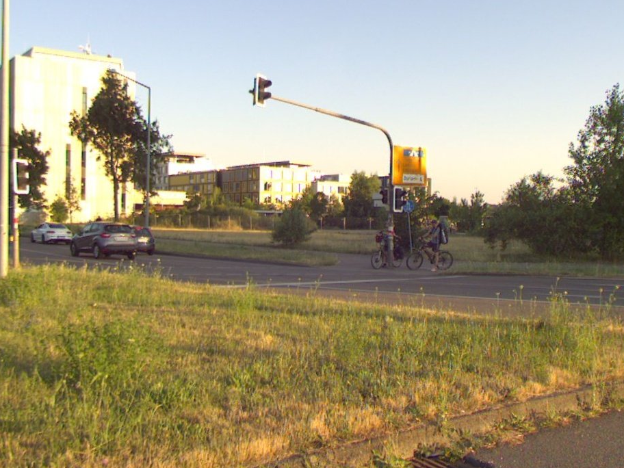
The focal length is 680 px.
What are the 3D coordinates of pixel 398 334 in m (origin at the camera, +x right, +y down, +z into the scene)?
(0.98, 1.09, 7.68)

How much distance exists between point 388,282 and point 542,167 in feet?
53.6

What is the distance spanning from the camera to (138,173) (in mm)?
46033

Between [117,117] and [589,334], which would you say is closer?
[589,334]

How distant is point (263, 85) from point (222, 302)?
1243 centimetres

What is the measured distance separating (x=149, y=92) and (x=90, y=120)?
14.6 ft

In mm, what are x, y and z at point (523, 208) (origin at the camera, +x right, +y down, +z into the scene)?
(10561, -1248, 33973)

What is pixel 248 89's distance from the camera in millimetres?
21582

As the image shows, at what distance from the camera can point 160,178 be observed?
46.7m

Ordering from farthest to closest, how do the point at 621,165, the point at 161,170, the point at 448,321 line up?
the point at 161,170 > the point at 621,165 > the point at 448,321

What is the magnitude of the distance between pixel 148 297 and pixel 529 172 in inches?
991

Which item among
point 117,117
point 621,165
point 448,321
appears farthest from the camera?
point 117,117

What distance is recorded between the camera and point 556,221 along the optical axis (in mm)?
29711

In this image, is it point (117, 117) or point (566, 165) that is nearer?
point (566, 165)

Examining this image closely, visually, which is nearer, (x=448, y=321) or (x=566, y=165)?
(x=448, y=321)

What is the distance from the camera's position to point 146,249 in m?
34.5

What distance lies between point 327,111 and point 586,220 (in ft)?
46.5

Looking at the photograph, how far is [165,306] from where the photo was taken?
1007cm

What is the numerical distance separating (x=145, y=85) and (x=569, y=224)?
25495mm

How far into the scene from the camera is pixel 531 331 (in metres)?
8.42

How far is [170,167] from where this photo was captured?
44614 millimetres

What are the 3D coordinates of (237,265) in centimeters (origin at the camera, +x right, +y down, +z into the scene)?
(-287, 115, 2599)

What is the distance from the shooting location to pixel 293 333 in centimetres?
796
